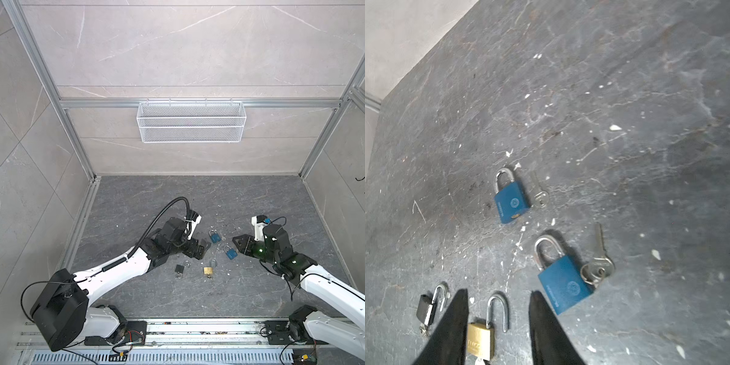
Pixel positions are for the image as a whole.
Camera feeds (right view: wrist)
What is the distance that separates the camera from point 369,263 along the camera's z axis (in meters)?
0.404

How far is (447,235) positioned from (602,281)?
223 mm

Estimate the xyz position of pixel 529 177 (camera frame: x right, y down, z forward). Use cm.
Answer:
(-2.3, -0.5, 24.2)

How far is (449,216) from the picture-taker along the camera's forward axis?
0.975 feet

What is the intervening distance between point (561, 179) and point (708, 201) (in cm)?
10.9

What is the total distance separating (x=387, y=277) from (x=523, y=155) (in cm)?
37.5

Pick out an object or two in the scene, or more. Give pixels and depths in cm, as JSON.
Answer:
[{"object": "brass padlock", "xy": [480, 339], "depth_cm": 21.5}, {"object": "small black padlock", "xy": [426, 308], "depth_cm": 26.2}]

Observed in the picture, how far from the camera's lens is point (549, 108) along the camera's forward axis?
250mm

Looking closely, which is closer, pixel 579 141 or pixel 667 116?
pixel 667 116

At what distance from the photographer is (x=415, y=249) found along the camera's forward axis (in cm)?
32.4

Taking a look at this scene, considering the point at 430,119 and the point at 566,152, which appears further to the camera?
the point at 430,119

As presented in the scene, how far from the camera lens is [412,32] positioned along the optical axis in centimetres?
45.2

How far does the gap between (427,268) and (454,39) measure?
43.9cm

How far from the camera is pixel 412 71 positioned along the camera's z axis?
499 mm

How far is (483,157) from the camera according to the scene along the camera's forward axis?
28.8 cm

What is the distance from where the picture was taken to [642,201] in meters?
0.187

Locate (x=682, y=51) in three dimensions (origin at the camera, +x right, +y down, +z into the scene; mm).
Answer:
(106, -101, 199)

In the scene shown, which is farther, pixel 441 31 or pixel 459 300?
pixel 441 31
